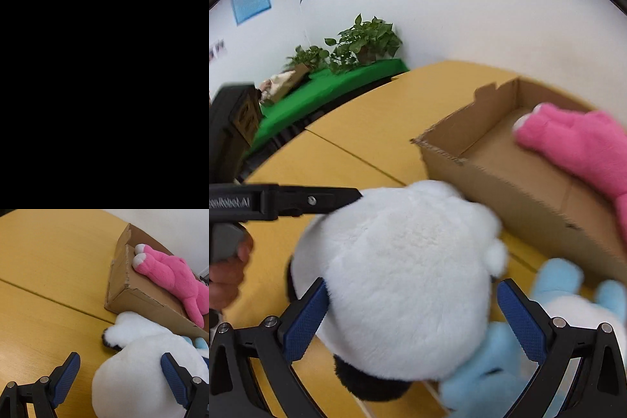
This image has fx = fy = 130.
**Give me the depth of point (x=65, y=295).
Options: 206 millimetres | 128 millimetres | 79 millimetres | 333 millimetres**
206 millimetres

**Compute the depth of the open cardboard box at pixel (x=140, y=298) in camera coordinates.
Options: 79 millimetres | 277 millimetres | 120 millimetres | 182 millimetres**
182 millimetres

**Straight-line distance, point (x=28, y=293) to point (x=89, y=320)?
Options: 952 millimetres | 465 millimetres | 111 millimetres | 228 millimetres**
111 millimetres

**How far from the camera would you say the pink plush at pixel (x=173, y=277) is?
Options: 315 millimetres | 574 millimetres**
315 millimetres

**Give me the depth of the light blue plush at pixel (x=201, y=342).
Options: 359 millimetres | 537 millimetres | 239 millimetres**
239 millimetres

**Please tell me the depth of the yellow table at pixel (x=26, y=279) as seen from the camera.
Options: 102 millimetres | 335 millimetres | 185 millimetres**
185 millimetres

**Is it point (x=177, y=292) or point (x=28, y=293) that's farther from the camera?
Options: point (x=177, y=292) | point (x=28, y=293)**
point (x=177, y=292)

**Pick the farther one: point (x=146, y=318) or point (x=188, y=271).
Options: point (x=188, y=271) | point (x=146, y=318)**
point (x=188, y=271)

